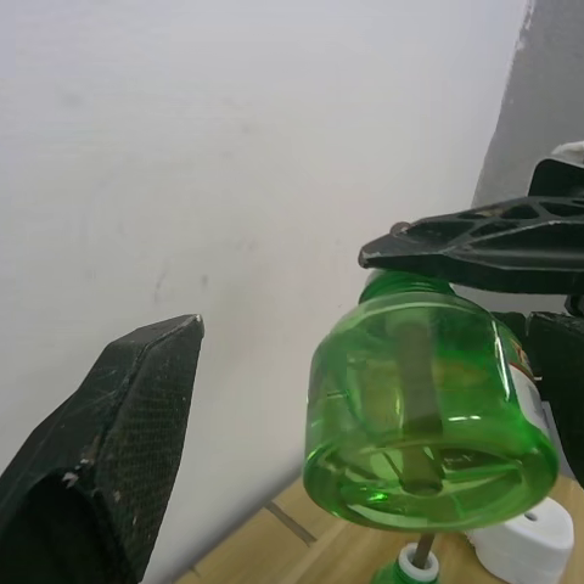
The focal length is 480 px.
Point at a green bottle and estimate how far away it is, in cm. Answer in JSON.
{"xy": [428, 441], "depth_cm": 8.0}
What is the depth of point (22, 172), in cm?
20.4
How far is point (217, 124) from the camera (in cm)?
29.6
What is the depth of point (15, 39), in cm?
18.8
